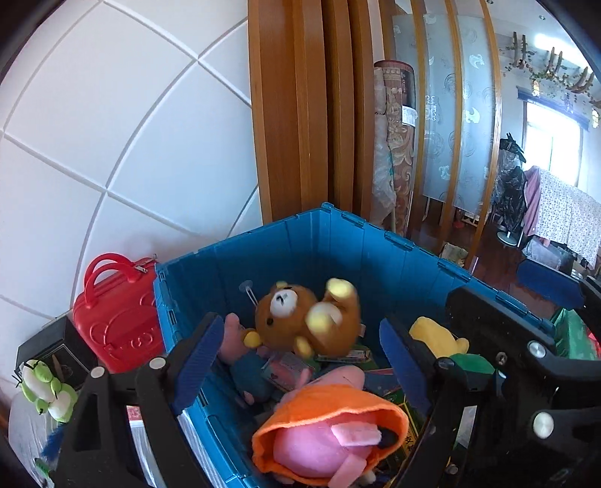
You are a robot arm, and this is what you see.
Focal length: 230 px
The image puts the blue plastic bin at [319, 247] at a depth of 522 millimetres.
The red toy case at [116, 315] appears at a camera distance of 377 millimetres.
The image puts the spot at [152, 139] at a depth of 433 millimetres.
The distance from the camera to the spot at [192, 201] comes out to 583 millimetres.
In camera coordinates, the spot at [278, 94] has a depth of 498 millimetres.
